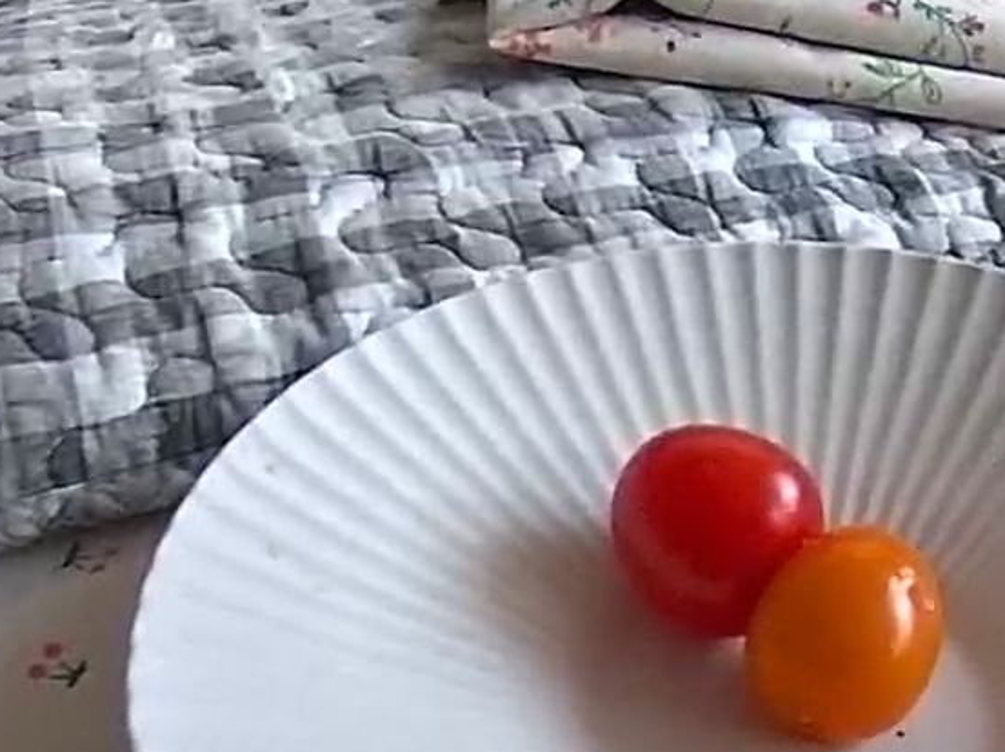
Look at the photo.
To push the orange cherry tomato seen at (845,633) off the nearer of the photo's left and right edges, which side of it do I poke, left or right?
left

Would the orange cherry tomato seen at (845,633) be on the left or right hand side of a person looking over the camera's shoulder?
right

